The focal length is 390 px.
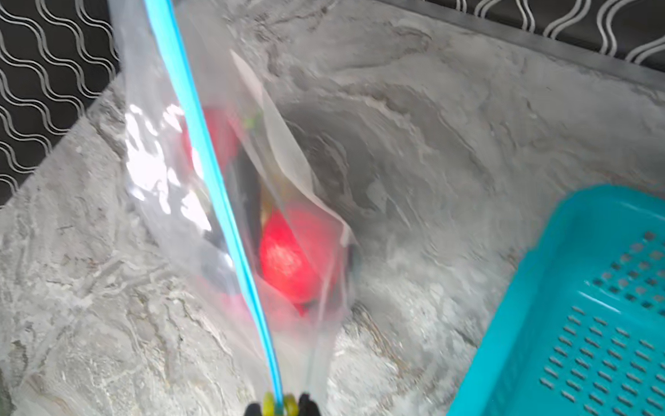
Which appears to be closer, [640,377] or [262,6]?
[640,377]

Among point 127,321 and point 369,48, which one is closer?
point 127,321

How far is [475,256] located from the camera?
380 millimetres

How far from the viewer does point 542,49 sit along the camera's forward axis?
46.1cm

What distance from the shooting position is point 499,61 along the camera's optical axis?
0.454 metres

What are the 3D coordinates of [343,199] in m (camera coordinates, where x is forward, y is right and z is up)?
(0.426, 0.008, 0.009)

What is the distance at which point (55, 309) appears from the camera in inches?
17.27

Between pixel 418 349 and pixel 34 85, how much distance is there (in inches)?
25.30

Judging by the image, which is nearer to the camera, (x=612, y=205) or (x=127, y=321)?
(x=612, y=205)

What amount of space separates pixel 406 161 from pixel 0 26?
573 millimetres

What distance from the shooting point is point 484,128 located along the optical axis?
427 millimetres

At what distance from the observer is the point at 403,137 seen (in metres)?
0.441

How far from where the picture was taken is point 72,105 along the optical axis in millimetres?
602

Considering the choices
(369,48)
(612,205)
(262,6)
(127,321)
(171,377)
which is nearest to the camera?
(612,205)

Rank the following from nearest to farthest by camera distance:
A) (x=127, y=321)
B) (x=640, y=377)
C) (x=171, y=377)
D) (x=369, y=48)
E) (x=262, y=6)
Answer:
(x=640, y=377) < (x=171, y=377) < (x=127, y=321) < (x=369, y=48) < (x=262, y=6)

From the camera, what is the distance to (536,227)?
0.381 meters

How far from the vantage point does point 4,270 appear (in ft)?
1.561

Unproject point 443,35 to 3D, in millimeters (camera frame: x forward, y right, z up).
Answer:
(482, 128, 195)

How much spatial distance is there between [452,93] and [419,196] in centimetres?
12.4

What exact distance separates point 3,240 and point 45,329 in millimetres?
169

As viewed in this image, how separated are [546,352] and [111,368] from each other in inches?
16.79

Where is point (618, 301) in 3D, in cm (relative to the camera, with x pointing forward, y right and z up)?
(33.7, 22.1, -6.9)

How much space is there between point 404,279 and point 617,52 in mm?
324
